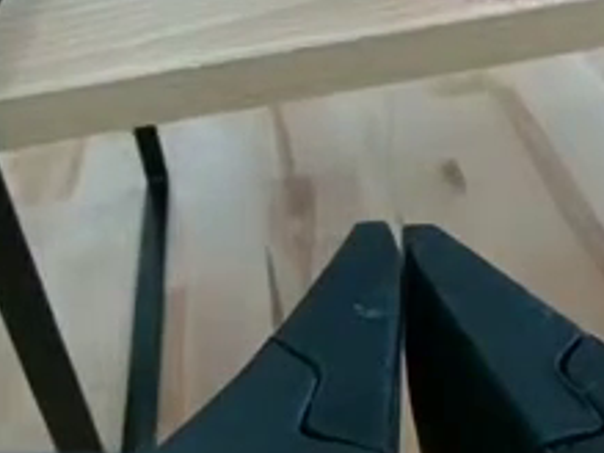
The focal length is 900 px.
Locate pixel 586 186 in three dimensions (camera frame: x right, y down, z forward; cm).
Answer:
(11.8, -1.7, 37.2)

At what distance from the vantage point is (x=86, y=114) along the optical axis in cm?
18.1

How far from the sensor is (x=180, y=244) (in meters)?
0.383

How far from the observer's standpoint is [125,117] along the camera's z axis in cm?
18.1

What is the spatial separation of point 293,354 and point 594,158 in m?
0.341

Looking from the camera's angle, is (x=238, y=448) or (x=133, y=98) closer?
(x=238, y=448)

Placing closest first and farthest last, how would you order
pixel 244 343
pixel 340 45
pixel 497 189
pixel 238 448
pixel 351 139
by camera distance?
pixel 238 448, pixel 340 45, pixel 244 343, pixel 497 189, pixel 351 139

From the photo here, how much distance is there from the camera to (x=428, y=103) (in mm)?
448

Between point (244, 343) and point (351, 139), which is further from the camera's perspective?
point (351, 139)

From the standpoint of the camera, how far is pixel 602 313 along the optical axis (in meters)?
0.313

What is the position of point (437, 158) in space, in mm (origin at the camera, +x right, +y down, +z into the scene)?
(61, -31, 407)

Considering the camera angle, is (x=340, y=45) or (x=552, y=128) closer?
(x=340, y=45)

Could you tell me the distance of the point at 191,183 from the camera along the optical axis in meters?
0.420

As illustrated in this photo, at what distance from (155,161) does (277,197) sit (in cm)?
6.1

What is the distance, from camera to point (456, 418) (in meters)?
0.084

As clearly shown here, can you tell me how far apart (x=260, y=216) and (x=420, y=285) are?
0.302 metres

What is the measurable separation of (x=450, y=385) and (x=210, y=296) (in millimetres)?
273

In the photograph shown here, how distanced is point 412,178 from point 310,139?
6.3 centimetres

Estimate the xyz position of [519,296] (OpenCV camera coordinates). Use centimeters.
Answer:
(2.1, 0.6, 8.6)

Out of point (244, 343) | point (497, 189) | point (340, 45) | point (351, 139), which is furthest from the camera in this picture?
point (351, 139)

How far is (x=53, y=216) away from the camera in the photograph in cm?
41.5

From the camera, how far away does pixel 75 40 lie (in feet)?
0.650
